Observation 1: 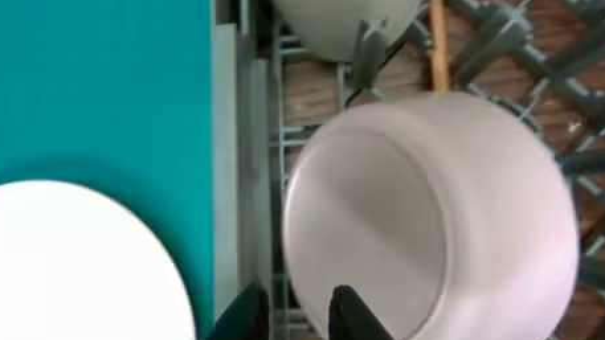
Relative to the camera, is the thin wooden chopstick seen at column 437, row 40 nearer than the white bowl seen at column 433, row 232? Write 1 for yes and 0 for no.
0
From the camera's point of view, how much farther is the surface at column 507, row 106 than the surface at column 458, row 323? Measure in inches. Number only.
3.4
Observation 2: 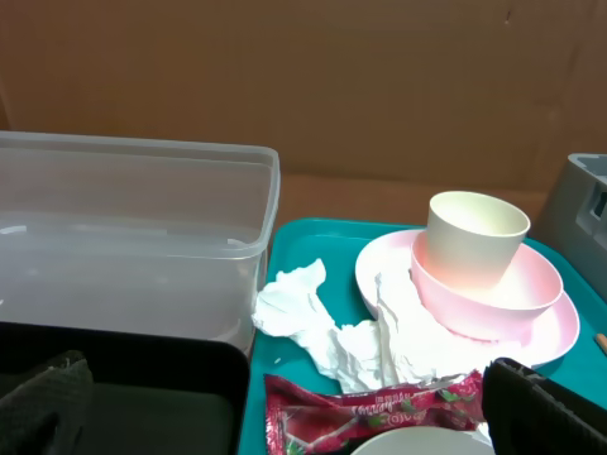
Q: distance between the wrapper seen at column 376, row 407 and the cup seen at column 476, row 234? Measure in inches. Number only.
6.1
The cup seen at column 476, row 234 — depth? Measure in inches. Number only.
12.1
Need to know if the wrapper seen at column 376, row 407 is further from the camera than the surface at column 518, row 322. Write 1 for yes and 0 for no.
0
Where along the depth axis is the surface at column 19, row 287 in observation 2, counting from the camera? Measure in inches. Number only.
11.7
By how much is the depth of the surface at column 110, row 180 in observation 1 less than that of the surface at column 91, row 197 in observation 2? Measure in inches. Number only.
6.5
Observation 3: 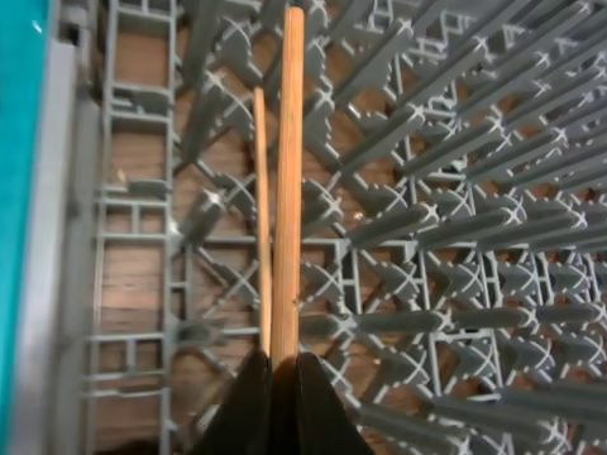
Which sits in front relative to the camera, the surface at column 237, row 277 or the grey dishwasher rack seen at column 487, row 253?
surface at column 237, row 277
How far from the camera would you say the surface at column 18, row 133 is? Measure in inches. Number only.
8.6
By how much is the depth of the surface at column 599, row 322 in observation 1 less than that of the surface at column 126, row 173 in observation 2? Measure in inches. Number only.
6.8
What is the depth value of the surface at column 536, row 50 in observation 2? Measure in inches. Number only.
20.8
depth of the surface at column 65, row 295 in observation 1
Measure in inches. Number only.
9.9
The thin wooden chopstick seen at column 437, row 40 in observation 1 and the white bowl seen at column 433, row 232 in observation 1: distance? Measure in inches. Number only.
5.1
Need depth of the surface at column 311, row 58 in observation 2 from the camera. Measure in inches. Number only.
21.1
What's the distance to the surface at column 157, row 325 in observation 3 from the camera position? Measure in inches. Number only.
8.7
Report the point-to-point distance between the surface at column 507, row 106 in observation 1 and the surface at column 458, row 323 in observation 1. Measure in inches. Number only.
5.2
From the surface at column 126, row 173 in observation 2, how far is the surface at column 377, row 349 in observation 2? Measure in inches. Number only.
11.6
